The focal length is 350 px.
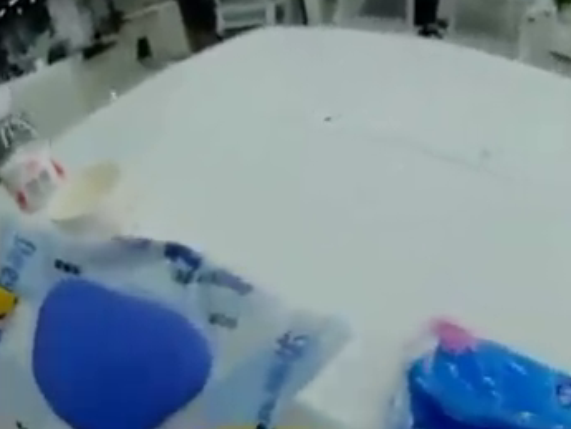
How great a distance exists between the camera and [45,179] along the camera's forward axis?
267 millimetres

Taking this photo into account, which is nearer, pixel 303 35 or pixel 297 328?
pixel 297 328

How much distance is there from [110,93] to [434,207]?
400.8 centimetres

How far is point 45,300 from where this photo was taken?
0.166 m

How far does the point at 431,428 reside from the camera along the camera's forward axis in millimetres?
149

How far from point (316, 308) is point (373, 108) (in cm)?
32.8

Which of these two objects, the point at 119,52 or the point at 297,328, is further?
the point at 119,52

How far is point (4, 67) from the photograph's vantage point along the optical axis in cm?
345.8

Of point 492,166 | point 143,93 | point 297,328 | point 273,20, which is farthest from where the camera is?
point 273,20

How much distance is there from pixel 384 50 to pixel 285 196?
0.562m

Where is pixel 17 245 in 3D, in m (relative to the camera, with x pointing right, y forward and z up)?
(-0.164, 0.171, -0.012)

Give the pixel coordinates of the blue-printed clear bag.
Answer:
(224,317)

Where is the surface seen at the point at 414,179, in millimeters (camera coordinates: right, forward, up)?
(126, 331, 37)

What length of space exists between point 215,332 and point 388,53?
71.0cm

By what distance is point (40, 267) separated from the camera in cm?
17.5

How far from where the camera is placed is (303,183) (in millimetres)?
343

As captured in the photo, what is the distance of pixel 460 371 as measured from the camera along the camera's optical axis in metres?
0.164

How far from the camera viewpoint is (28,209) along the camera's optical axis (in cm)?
26.5
